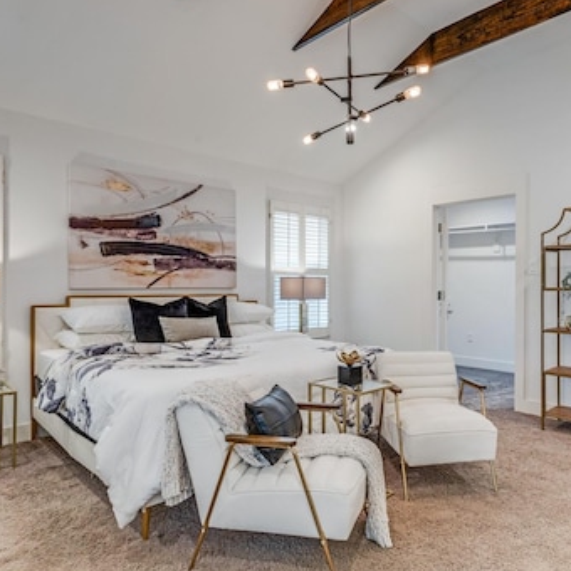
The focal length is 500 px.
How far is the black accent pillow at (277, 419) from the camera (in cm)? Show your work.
Edge pixels: (246, 402), (280, 457)
Actual span ≈ 31.5 cm
Span in pixels = √((280 − 246)² + (457 − 402)²) = 65 px
Distance from the camera = focal length × actual span / span in pixels = 500 × 31.5 / 65 = 242.3 cm
